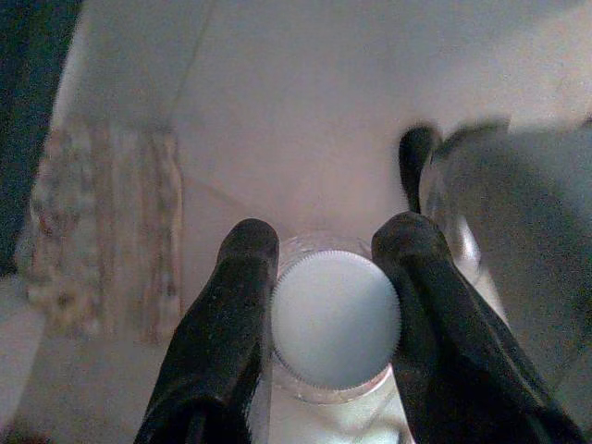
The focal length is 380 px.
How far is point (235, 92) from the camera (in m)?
0.582
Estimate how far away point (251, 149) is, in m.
0.598
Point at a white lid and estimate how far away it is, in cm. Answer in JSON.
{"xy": [336, 316], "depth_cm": 7.5}
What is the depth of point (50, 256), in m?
0.593
